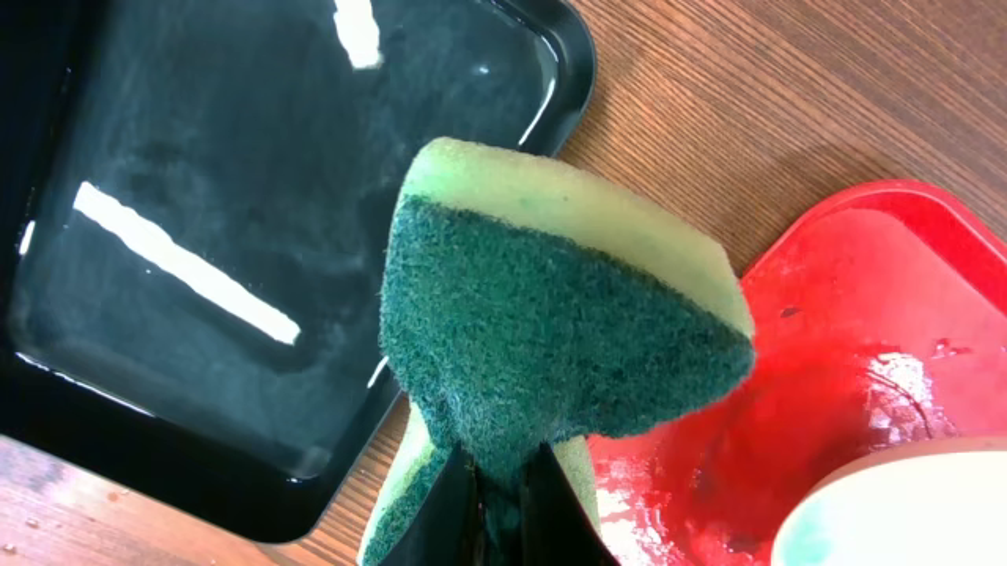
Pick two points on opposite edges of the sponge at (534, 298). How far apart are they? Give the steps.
Physical span ≈ 5.4 cm
Edges: (405, 388), (661, 211)
Apparent span = √((661 - 405)² + (388 - 211)²) = 311 px
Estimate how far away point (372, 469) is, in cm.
27.9
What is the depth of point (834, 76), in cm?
21.0
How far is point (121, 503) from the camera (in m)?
0.291
